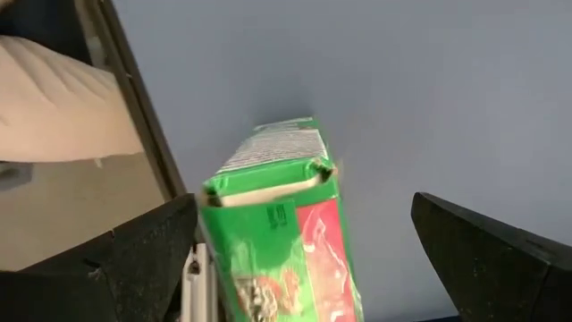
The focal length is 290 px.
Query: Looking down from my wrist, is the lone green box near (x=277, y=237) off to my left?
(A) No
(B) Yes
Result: B
